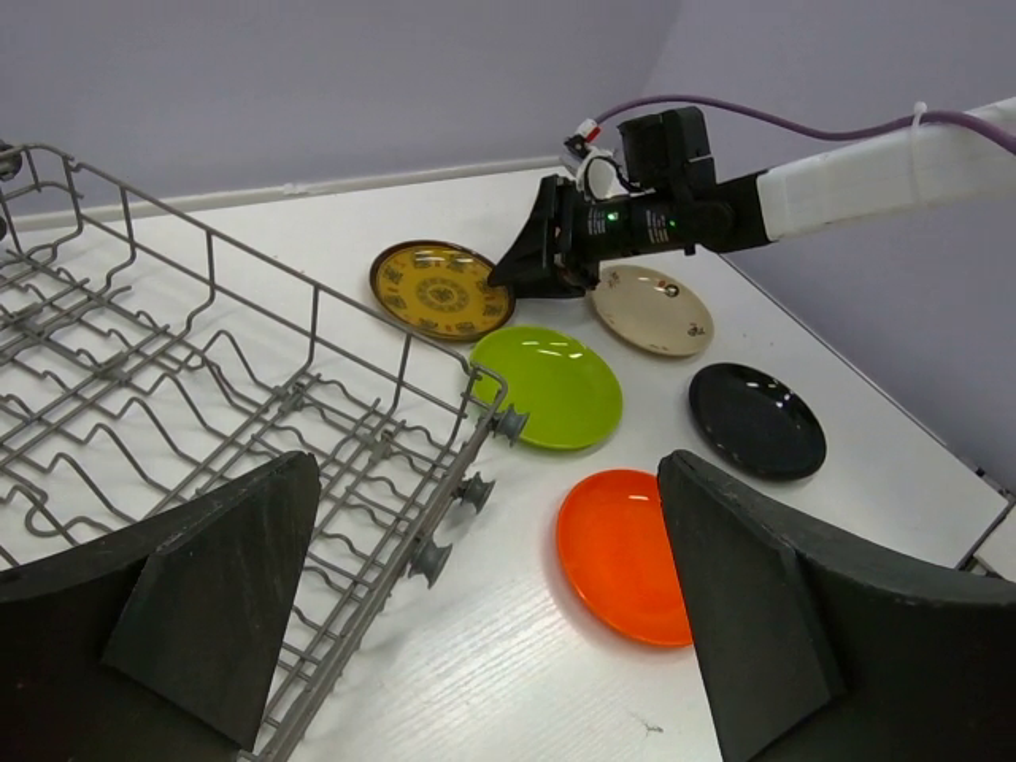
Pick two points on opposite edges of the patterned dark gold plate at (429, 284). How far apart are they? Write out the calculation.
True span ≈ 14.7 cm
Edges: (375, 261), (508, 318)
Span in the image = √((508 − 375)² + (318 − 261)²) = 145 px
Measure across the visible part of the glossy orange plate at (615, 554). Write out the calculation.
True span ≈ 13.5 cm
Edges: (597, 473), (635, 638)
Span in the image = √((635 − 597)² + (638 − 473)²) = 169 px
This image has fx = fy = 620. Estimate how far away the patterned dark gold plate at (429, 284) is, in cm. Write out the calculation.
Distance = focal length × true span ÷ span in the image = 620 × 14.7 ÷ 145 = 62.9 cm
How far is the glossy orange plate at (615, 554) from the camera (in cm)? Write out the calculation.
Distance = focal length × true span ÷ span in the image = 620 × 13.5 ÷ 169 = 49.5 cm
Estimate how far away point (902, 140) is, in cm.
41.2
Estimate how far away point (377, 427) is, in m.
0.506
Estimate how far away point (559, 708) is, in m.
0.400
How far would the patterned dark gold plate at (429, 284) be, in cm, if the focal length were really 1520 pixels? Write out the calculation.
Distance = focal length × true span ÷ span in the image = 1520 × 14.7 ÷ 145 = 154.1 cm
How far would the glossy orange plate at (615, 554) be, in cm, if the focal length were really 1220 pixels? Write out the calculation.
Distance = focal length × true span ÷ span in the image = 1220 × 13.5 ÷ 169 = 97.5 cm
